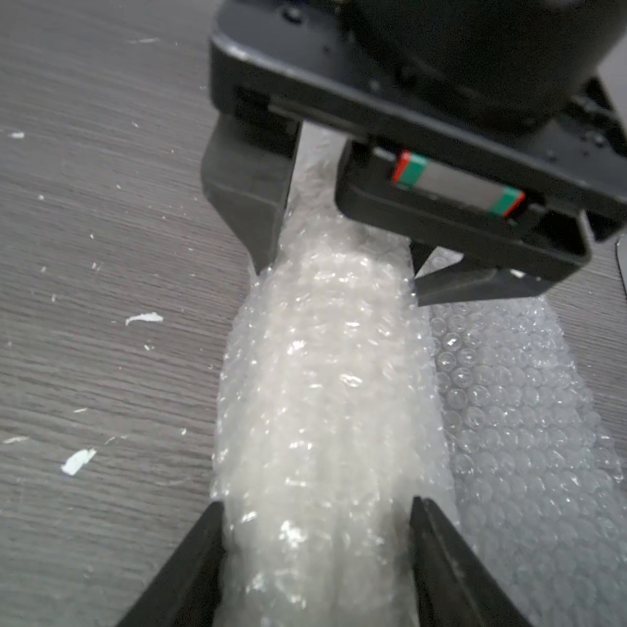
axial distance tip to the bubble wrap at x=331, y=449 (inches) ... 0.2
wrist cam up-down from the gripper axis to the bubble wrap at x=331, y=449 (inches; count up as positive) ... 0.7
